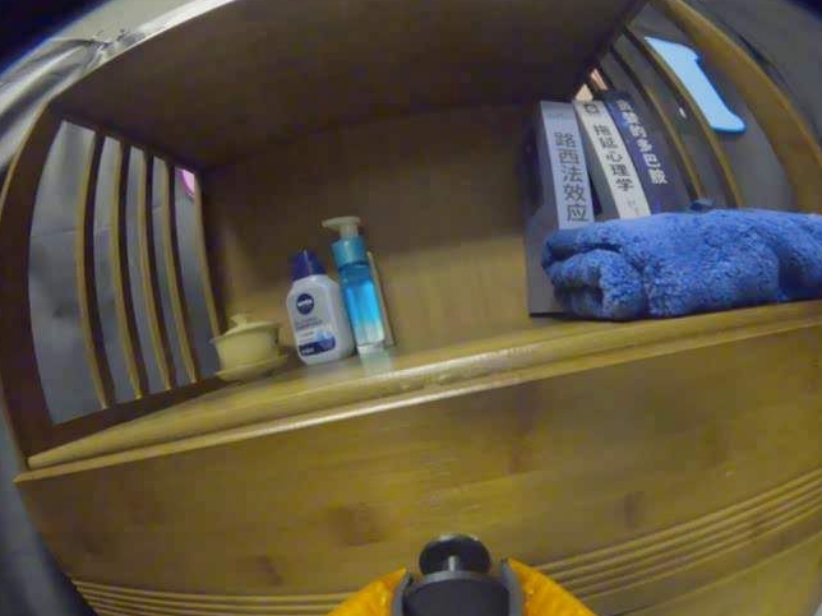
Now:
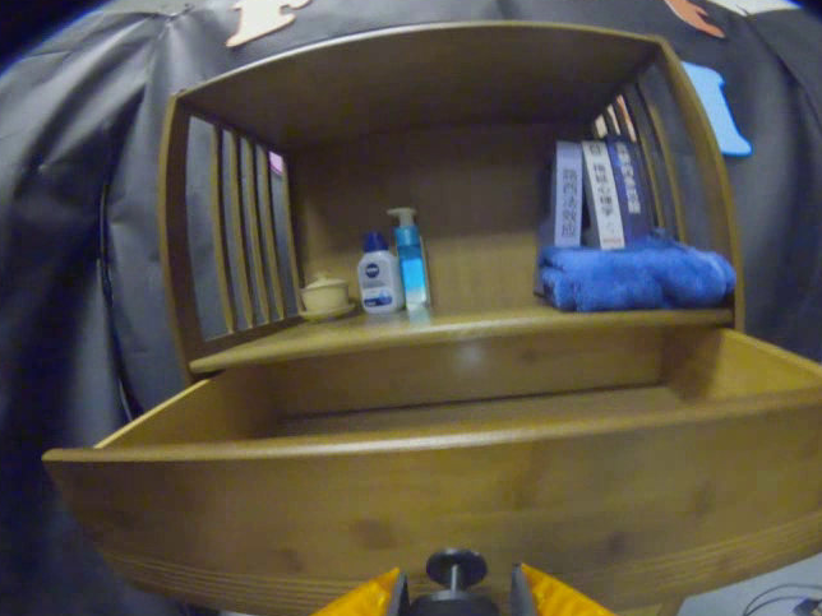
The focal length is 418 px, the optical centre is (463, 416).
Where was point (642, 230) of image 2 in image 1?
[676, 204]
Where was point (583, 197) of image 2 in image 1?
[588, 167]
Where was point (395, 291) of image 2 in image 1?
[339, 330]
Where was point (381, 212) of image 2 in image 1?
[316, 228]
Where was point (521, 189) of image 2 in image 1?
[496, 184]
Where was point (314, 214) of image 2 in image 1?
[235, 244]
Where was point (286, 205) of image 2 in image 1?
[198, 235]
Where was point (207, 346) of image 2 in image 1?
[59, 430]
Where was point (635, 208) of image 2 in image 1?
[659, 178]
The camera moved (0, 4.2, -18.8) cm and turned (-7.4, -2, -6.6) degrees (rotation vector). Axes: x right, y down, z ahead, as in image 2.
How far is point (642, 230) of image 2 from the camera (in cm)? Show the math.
In image 1: (676, 204)
Lens distortion: too large to triangulate
Depth ≈ 45.1 cm
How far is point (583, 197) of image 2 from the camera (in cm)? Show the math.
In image 1: (588, 167)
Lens distortion: too large to triangulate
Depth ≈ 46.1 cm
